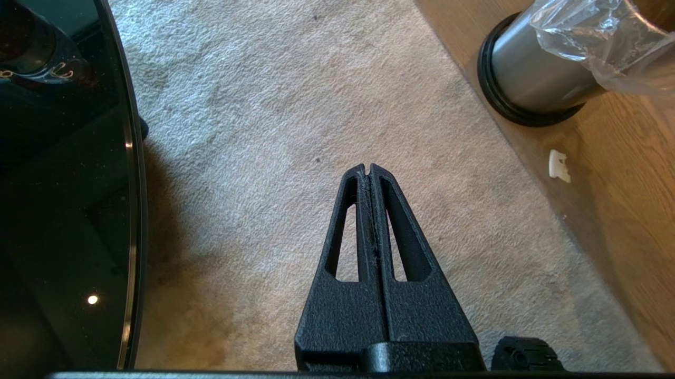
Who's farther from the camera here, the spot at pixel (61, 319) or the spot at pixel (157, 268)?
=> The spot at pixel (157, 268)
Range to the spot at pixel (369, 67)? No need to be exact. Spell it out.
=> Sixty-seven centimetres
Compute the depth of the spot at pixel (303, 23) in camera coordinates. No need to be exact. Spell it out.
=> Sixty-seven centimetres
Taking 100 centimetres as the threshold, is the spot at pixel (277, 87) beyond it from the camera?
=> No
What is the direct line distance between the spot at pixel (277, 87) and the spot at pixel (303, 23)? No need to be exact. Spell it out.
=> Fourteen centimetres
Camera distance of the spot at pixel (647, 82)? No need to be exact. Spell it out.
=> Thirty-nine centimetres
